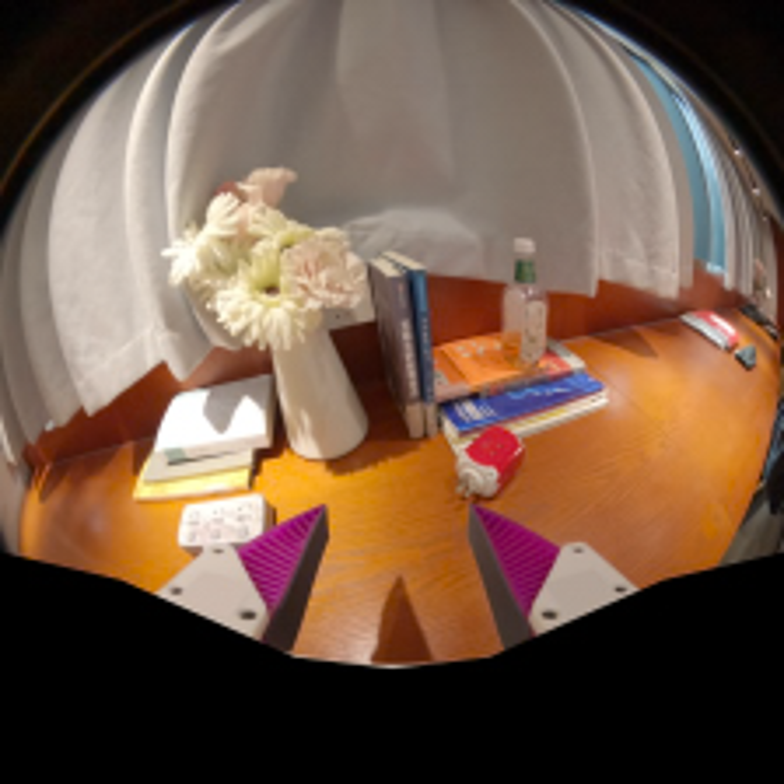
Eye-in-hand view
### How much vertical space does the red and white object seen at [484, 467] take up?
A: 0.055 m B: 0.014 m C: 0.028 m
A

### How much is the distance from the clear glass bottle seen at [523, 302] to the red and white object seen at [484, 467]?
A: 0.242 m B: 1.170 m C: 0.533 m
A

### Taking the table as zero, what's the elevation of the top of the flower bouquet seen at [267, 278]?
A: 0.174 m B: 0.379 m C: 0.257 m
B

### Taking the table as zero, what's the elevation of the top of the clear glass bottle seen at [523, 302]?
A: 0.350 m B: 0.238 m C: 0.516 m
B

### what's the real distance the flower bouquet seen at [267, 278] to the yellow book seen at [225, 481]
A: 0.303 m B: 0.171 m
A

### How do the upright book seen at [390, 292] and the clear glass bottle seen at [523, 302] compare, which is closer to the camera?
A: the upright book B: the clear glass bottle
A

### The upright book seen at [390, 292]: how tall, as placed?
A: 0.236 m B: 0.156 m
A

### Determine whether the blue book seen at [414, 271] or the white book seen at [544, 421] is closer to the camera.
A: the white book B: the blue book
B

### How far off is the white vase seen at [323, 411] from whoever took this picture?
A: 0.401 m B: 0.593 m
A

